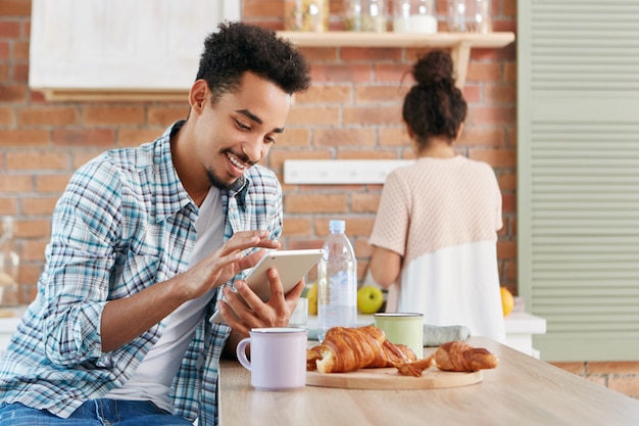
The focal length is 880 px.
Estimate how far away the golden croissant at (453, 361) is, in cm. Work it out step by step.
Edges: (397, 367), (498, 359)
Actual size ≈ 15.3 cm
Size in the image = √((498 − 397)² + (367 − 359)²) = 101 px
Distance from the camera = focal length × actual size ÷ size in the image = 880 × 15.3 ÷ 101 = 133.3 cm
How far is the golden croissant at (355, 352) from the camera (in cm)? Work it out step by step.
Edges: (306, 360), (416, 357)
Actual size ≈ 16.9 cm
Size in the image = √((416 − 306)² + (360 − 357)²) = 110 px
Distance from the camera = focal length × actual size ÷ size in the image = 880 × 16.9 ÷ 110 = 135.2 cm
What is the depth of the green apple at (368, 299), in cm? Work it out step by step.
Edges: (370, 285), (370, 314)
Actual size ≈ 9.4 cm
Size in the image = 314 − 285 = 29 px
Distance from the camera = focal length × actual size ÷ size in the image = 880 × 9.4 ÷ 29 = 285.2 cm
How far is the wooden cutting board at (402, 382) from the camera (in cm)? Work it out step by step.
Edges: (306, 379), (482, 378)
Actual size ≈ 25.7 cm
Size in the image = √((482 − 306)² + (379 − 378)²) = 176 px
Distance from the camera = focal length × actual size ÷ size in the image = 880 × 25.7 ÷ 176 = 128.5 cm
